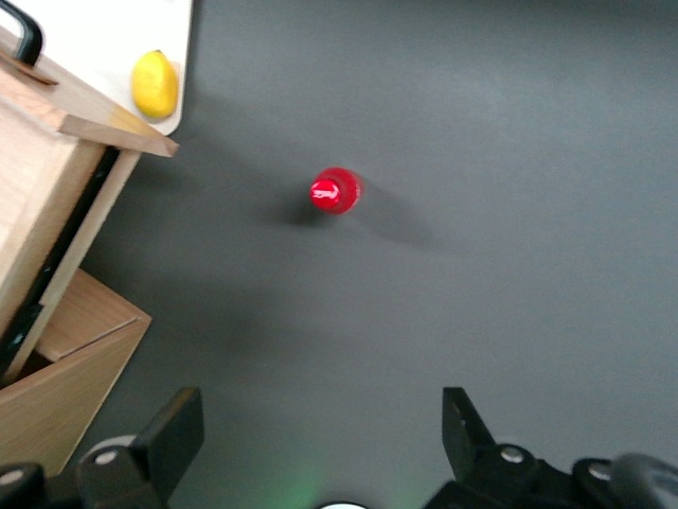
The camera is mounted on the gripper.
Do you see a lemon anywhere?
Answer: Yes
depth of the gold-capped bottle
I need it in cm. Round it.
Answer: Can't see any gold-capped bottle
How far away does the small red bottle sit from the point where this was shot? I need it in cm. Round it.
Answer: About 37 centimeters
